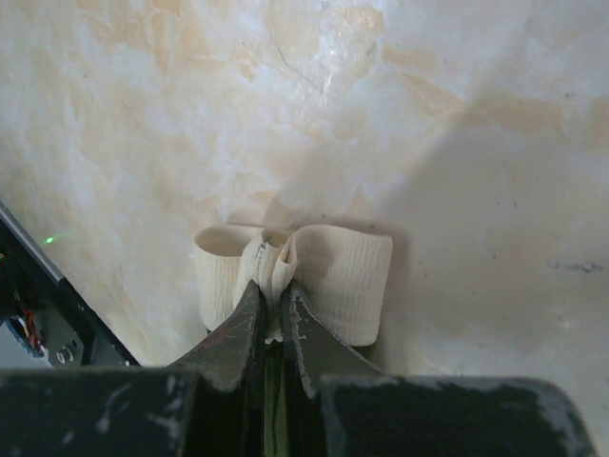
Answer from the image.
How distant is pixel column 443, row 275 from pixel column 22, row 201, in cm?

29.7 centimeters.

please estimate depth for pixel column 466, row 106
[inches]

4.2 inches.

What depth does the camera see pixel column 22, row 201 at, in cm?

28.8 centimeters.

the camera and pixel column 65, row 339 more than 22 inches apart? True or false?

False.

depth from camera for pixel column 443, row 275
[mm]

127 millimeters.

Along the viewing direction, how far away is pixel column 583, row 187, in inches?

3.9 inches.

